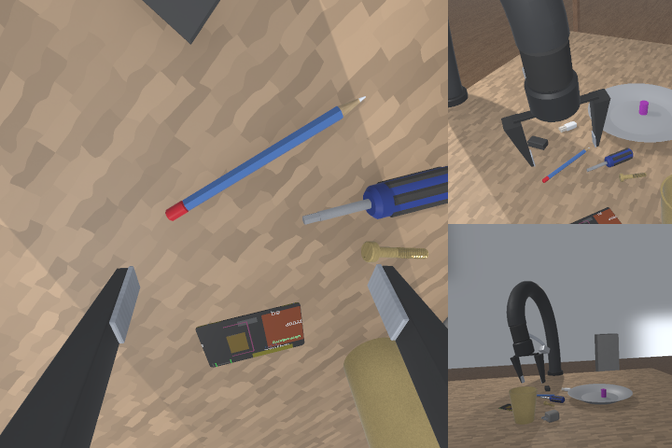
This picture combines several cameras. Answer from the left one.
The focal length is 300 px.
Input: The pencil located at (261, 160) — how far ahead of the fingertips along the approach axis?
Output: 6.1 cm.
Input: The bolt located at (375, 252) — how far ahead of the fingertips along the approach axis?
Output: 5.3 cm.
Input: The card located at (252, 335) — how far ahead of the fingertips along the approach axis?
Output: 4.1 cm.
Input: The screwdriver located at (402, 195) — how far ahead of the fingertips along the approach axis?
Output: 5.3 cm.
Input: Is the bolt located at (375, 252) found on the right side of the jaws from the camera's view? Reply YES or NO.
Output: YES.
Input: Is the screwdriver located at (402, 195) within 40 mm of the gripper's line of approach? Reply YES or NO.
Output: NO.
